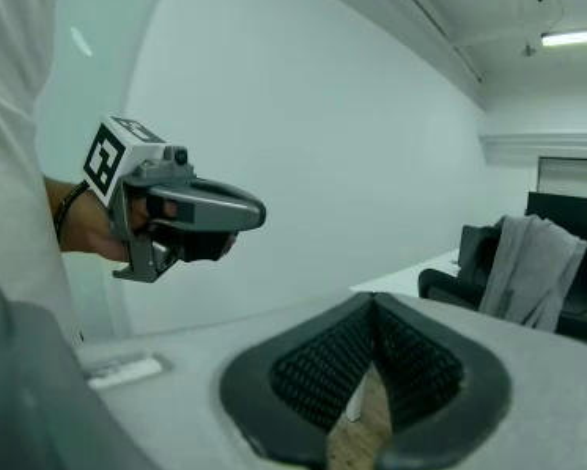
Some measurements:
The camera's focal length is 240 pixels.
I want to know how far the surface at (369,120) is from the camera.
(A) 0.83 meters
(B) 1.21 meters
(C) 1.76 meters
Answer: (C) 1.76 meters
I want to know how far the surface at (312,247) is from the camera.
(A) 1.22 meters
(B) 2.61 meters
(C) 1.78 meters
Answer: (C) 1.78 meters
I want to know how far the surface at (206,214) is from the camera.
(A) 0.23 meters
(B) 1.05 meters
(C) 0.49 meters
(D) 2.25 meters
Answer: (A) 0.23 meters
